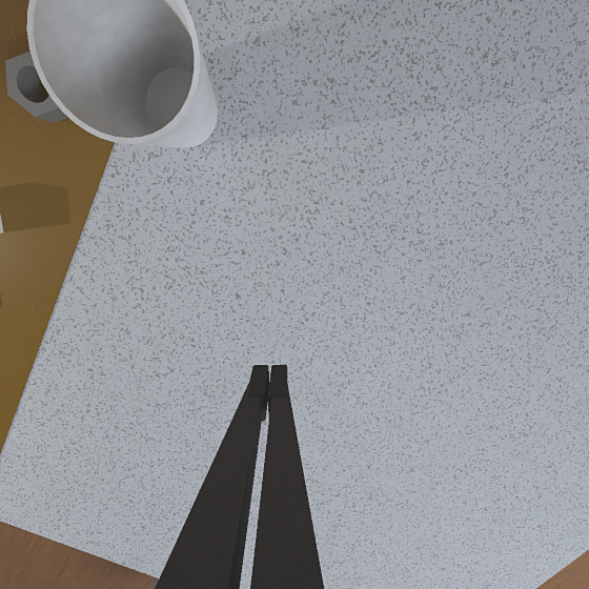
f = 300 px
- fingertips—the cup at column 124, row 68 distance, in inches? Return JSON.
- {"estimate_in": 9.6}
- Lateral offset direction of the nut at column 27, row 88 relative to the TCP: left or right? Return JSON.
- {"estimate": "left"}
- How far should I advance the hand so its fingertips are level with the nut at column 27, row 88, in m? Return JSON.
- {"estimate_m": 0.170}
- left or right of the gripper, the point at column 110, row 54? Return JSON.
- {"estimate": "left"}
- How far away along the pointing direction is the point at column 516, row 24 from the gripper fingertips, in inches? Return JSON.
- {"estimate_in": 7.5}
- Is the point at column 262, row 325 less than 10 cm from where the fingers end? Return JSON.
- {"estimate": false}
